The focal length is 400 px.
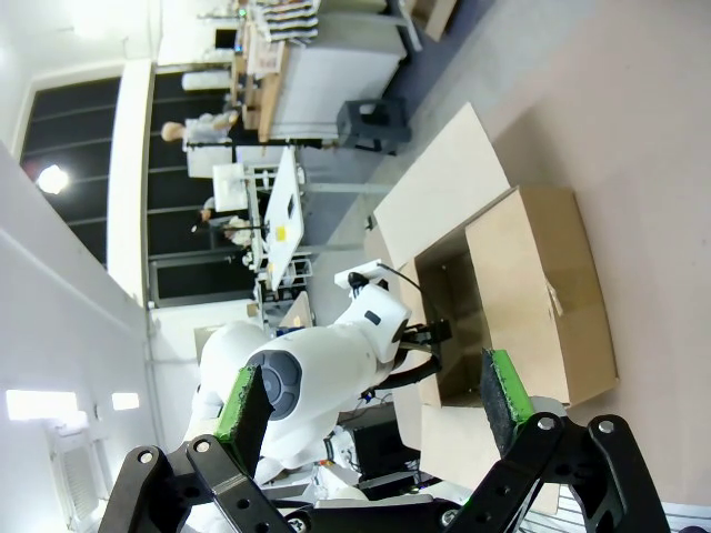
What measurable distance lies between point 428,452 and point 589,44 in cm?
66.4

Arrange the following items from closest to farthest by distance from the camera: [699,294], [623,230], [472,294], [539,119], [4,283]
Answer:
[699,294] < [623,230] < [539,119] < [472,294] < [4,283]

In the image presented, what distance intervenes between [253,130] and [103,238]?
3083mm

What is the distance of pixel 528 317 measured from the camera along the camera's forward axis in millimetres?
433

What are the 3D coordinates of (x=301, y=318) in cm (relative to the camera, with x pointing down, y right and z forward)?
(20.8, -27.3, 202.8)

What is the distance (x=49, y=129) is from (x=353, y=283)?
20.427 feet

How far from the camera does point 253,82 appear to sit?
2.493 m

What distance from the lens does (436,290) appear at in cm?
72.3

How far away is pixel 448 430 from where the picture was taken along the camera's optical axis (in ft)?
1.954

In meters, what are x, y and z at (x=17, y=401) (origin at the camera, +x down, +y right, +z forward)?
(0.701, -1.904, 1.628)

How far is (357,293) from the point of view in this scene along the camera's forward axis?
1.716 ft

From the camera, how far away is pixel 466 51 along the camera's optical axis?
178.7 centimetres

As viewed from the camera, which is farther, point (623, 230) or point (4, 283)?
point (4, 283)

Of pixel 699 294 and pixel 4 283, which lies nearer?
pixel 699 294

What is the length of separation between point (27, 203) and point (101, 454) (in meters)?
2.020

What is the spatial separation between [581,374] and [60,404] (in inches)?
118.09

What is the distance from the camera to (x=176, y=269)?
17.070 ft

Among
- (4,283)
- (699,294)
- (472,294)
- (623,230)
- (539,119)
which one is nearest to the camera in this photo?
(699,294)

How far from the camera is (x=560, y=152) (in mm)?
472

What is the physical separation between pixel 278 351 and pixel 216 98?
20.557 feet

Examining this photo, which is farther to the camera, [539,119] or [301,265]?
[301,265]

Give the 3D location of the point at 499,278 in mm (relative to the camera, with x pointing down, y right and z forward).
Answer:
(2, 177, 478)

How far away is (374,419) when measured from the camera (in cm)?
203.5
